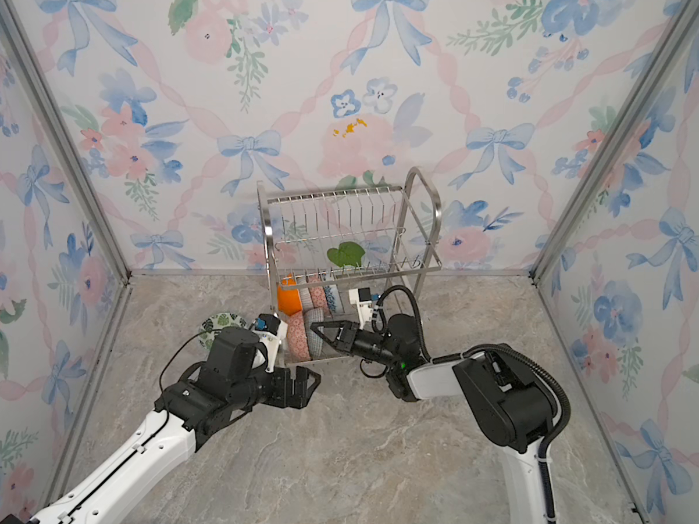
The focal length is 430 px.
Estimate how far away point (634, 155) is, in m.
0.917
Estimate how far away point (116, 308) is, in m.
1.208
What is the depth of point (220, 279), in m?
1.222
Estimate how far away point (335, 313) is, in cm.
105.6
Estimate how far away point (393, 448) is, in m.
0.911
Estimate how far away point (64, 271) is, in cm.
99.0
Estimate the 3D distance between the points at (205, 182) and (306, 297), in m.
0.375
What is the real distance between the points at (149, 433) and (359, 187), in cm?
78.5
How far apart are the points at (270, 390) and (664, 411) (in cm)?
75.5
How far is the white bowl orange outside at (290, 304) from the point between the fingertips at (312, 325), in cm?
10.2
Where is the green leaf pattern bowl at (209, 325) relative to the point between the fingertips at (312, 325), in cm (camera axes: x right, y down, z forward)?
-24.9, 0.2, 12.6
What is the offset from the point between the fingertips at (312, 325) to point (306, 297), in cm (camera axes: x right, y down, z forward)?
-1.4, -6.3, 7.0
